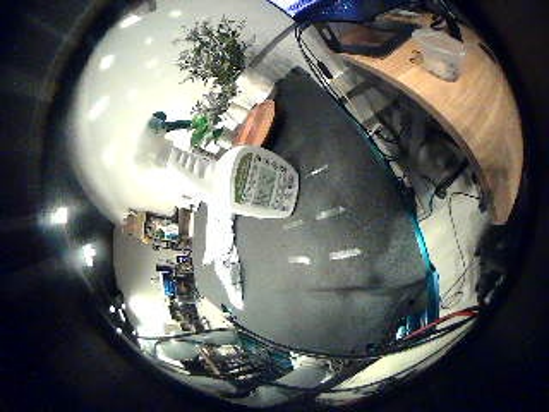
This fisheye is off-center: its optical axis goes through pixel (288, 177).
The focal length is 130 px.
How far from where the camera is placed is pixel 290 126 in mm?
328

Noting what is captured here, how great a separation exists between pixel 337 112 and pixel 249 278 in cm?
43.5

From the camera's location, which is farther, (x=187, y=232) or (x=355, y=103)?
(x=187, y=232)

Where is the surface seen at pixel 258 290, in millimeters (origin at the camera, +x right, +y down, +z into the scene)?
(-83, 267, 226)

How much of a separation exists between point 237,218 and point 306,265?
0.26 m

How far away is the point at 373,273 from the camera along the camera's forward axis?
12.2cm

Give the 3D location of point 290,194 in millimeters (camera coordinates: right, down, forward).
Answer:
(-6, 35, 225)

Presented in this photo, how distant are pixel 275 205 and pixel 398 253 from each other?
187mm

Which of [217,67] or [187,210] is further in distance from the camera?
[187,210]

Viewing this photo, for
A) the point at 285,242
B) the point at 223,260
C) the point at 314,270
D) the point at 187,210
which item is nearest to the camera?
the point at 314,270

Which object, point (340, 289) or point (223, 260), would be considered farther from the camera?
point (223, 260)

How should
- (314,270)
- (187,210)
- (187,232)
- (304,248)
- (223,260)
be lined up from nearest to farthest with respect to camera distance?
1. (314,270)
2. (304,248)
3. (223,260)
4. (187,232)
5. (187,210)

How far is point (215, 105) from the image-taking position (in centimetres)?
40.6

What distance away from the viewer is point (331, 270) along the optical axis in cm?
15.7

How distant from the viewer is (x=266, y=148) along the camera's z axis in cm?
36.7

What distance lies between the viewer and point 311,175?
23.5 cm

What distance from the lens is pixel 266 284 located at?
21.8 cm

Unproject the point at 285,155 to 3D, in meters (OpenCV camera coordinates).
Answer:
(-0.020, -0.047, 0.302)

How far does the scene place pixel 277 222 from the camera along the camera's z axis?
0.26 m

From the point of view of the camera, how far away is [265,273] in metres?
0.23

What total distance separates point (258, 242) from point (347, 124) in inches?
12.37

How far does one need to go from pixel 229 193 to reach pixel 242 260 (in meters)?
0.26

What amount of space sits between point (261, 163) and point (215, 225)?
36.2cm
